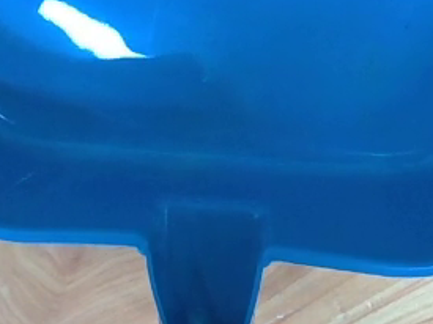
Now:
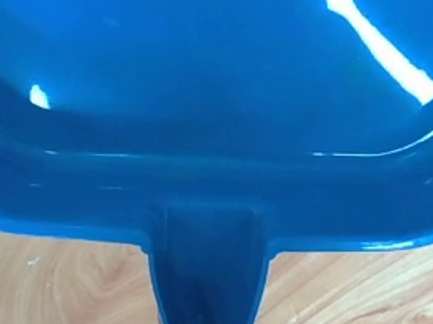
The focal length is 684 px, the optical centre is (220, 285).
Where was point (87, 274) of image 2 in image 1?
[35, 264]
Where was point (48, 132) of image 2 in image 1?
moved
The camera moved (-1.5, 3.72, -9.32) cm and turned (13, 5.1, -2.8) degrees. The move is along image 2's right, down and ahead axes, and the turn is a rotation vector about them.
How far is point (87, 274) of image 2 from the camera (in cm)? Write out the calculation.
In image 1: (35, 264)
Lens distortion: small
With the camera's turn undone = (35, 264) rotated by (-13, -5.1, 2.8) degrees = (-39, 412)
Disparity in y = 412 - 274 = 138 px
Pixels from centre = 412 - 285 = 127 px
Depth = (focal length * move down - pixels from centre * move ahead) / disparity = (684 * 3.72 - 127 * (-9.32)) / 138 = (2544.48 - (-1183.64)) / 138 = 3728.12 / 138 = 27.0 cm
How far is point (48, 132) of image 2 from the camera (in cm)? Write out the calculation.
In image 1: it moved, so can't triangulate
Depth: about 13.1 cm
